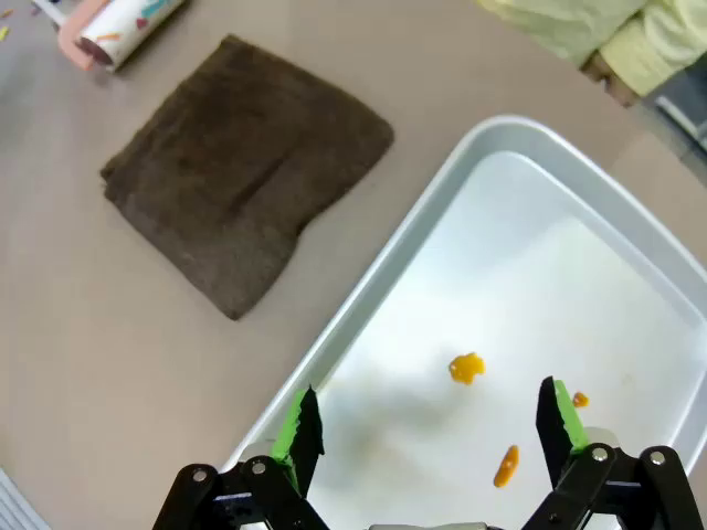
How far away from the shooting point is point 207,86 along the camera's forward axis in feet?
0.874

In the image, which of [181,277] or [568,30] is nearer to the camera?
[181,277]

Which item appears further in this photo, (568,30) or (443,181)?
(568,30)

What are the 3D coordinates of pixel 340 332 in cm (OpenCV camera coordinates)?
(-0.4, 3.2, 23.0)

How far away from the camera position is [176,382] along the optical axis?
24.3cm

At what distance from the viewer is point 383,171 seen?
263 millimetres

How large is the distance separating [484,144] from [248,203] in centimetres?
16.2

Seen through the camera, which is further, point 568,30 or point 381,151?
point 568,30

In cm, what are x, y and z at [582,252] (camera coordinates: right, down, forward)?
(16.6, -1.7, 25.1)

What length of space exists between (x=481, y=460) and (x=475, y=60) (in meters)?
0.295

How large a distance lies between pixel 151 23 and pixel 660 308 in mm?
470

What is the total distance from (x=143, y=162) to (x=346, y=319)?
0.601 feet

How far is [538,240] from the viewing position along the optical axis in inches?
9.95

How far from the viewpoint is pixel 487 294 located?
24.8 centimetres

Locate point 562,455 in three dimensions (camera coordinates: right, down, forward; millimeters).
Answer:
(56, 47, 88)

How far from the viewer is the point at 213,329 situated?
0.248m

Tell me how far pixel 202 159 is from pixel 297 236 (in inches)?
3.41

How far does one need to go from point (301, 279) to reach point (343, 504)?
14.7 cm

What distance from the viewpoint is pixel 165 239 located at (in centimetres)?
25.0

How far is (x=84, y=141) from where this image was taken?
10.80 inches

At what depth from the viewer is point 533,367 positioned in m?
0.240
